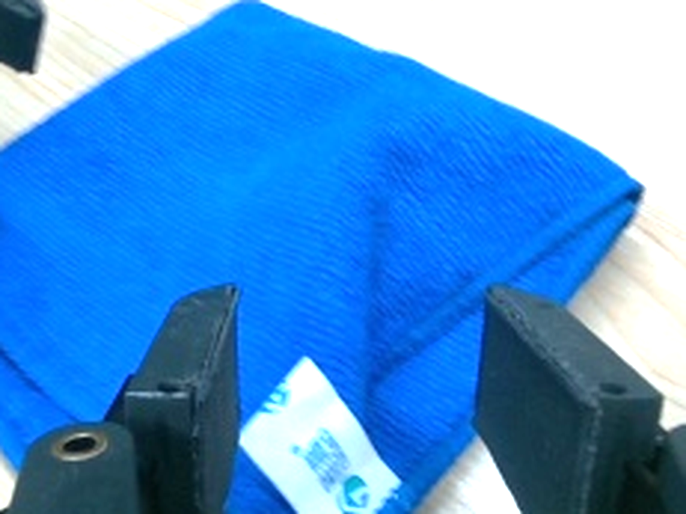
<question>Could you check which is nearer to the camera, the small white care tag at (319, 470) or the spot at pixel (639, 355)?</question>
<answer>the small white care tag at (319, 470)</answer>
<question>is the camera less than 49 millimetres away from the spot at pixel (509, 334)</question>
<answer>No</answer>
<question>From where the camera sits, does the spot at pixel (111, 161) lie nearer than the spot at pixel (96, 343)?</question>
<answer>No</answer>
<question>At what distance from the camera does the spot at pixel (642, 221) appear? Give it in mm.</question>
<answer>Roughly 182 millimetres from the viewpoint.</answer>
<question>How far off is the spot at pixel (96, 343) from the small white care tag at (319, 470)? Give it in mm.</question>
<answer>roughly 69 millimetres</answer>
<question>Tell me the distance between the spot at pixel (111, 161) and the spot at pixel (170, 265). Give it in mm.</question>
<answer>Just about 45 millimetres.</answer>
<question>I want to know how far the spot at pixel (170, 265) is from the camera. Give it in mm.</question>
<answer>169 millimetres from the camera.</answer>
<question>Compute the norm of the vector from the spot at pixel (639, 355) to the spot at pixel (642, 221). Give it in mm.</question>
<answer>Close to 42 millimetres.</answer>
